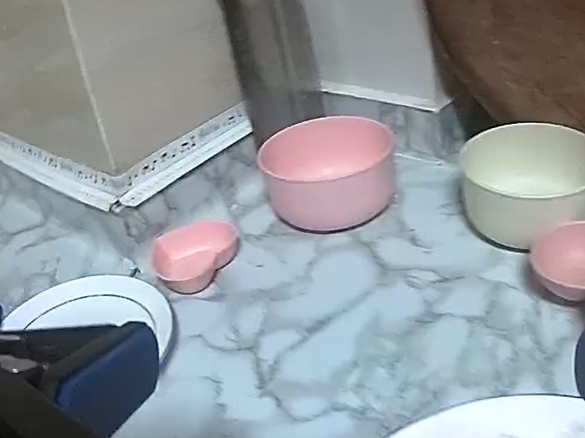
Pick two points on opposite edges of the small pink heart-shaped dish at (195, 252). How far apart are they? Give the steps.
Real size ≈ 7.2 cm
Edge pixels: (155, 273), (237, 238)
Size in the image = sqrt((237 - 155)^2 + (273 - 238)^2) = 89 px
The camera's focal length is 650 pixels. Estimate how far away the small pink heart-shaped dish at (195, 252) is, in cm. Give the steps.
Depth = focal length * real size / size in the image = 650 * 7.2 / 89 = 52.6 cm
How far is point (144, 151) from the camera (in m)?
0.513
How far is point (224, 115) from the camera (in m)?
0.580
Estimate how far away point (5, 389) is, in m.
0.078
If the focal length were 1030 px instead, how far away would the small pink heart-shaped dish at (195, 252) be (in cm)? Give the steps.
Depth = focal length * real size / size in the image = 1030 * 7.2 / 89 = 83.3 cm
